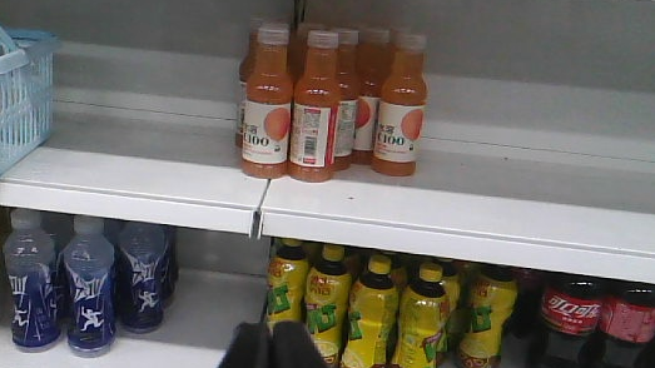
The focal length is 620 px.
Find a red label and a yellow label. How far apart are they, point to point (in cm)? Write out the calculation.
Red label: at (569, 314), depth ≈ 89.2 cm
Yellow label: at (327, 289), depth ≈ 88.1 cm
Gap in the image plane ≈ 34.8 cm
Depth gap = 89.2 − 88.1 = 1.1 cm
Total distance = √(gap in the image plane² + depth gap²) = √(34.8² + 1.1²) = 34.8 cm
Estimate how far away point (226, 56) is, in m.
1.034
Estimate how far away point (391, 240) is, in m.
0.738
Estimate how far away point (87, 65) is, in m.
1.068
